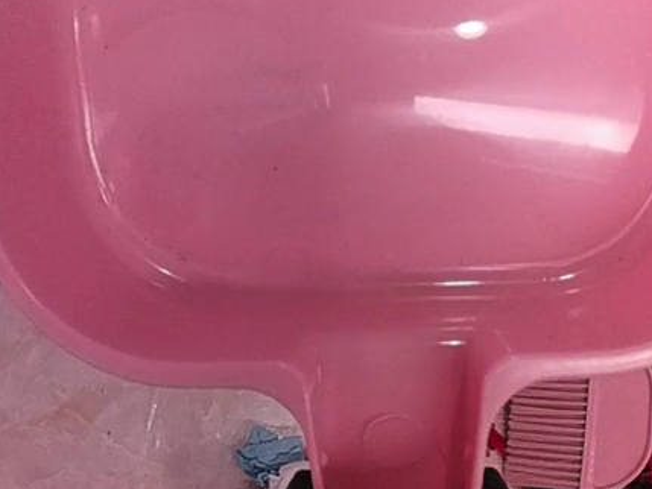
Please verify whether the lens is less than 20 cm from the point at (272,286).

yes

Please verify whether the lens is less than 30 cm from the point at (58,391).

no

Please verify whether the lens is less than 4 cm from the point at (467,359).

no

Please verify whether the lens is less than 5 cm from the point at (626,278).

no

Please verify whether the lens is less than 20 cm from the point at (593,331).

yes

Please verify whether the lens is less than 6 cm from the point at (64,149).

no

